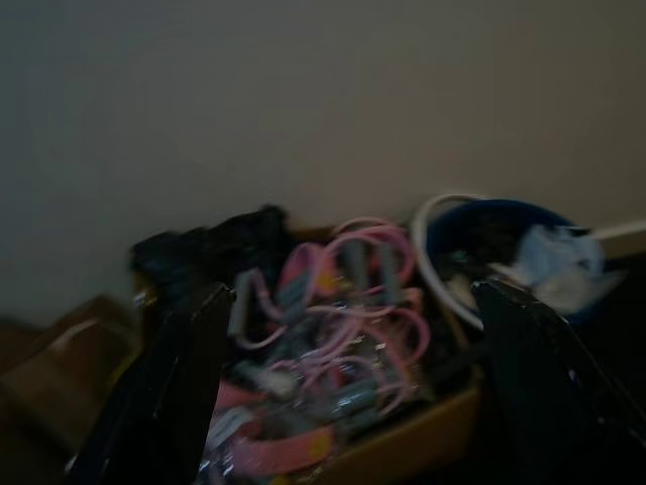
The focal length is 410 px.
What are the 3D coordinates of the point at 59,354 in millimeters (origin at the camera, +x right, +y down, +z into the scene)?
(-473, 200, 722)

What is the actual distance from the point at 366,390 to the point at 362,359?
0.043m

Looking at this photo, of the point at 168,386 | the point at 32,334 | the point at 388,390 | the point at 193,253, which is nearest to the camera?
the point at 168,386

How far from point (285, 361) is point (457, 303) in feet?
0.929

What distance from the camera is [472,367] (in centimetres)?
57.9

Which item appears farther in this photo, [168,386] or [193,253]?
[193,253]

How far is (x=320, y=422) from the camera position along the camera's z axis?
0.560 m

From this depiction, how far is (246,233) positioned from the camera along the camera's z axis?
29.16 inches

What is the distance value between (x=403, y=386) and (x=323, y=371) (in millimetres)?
115

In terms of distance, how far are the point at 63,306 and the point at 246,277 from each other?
0.464 meters

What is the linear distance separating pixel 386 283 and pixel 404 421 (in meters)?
0.197

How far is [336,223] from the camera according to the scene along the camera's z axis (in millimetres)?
815

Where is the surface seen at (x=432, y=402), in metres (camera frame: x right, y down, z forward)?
(0.146, 0.223, 0.565)

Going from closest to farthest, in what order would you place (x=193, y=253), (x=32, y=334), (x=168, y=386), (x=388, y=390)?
(x=168, y=386)
(x=388, y=390)
(x=193, y=253)
(x=32, y=334)

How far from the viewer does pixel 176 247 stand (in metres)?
0.689

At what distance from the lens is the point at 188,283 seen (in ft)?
2.174

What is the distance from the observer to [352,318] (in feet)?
2.002

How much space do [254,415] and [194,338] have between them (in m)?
0.513

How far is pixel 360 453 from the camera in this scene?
1.794 feet

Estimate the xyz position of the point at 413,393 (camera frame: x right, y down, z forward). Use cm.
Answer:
(12.0, 21.1, 56.7)

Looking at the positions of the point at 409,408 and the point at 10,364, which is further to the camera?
the point at 10,364

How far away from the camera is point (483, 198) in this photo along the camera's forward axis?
0.823m

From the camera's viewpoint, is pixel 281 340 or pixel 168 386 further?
pixel 281 340
